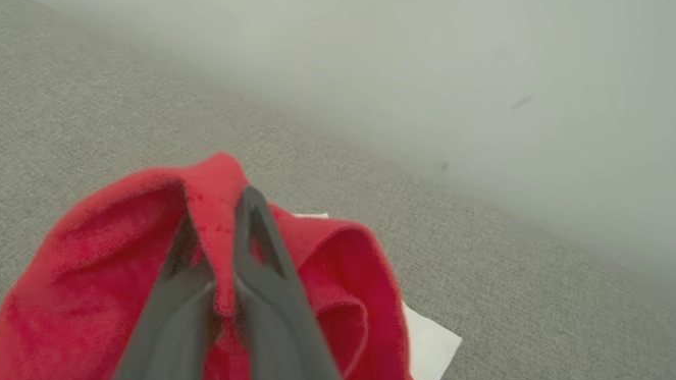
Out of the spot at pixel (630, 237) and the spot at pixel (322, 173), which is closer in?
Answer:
The spot at pixel (322, 173).
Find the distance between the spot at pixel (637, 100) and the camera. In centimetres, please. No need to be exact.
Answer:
37 cm.
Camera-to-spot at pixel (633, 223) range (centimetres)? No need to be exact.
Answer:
43 cm.
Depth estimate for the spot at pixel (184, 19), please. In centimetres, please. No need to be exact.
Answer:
44 cm.
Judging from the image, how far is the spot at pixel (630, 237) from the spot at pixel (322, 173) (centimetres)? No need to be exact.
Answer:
30 cm.
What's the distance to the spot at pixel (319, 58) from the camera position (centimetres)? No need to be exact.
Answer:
43 cm.
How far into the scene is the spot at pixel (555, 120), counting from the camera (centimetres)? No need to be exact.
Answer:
40 cm.
